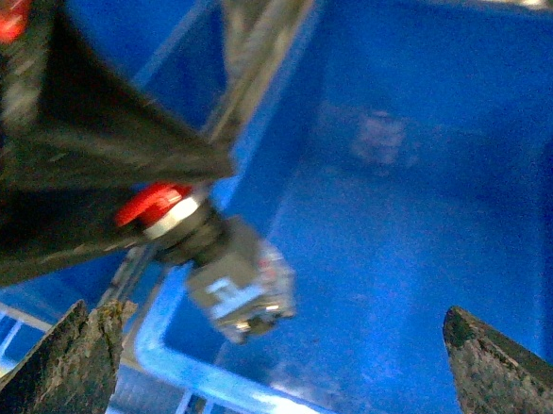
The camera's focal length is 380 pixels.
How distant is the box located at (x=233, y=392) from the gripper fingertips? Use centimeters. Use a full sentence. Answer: From the end effector fingertips to the box located at (x=233, y=392) it is 13.0cm.
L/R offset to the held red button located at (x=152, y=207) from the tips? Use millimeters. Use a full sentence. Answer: Lining my fingers up with the held red button located at (x=152, y=207) takes a sideways move of 43mm left.
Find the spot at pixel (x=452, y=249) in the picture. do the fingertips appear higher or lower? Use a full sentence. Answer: The fingertips are lower in the picture.
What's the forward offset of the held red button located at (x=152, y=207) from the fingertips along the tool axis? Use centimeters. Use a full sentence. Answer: Projected onto the approach axis, the distance from the fingertips to the held red button located at (x=152, y=207) comes to 4.5cm.
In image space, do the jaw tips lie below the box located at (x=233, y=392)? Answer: No.
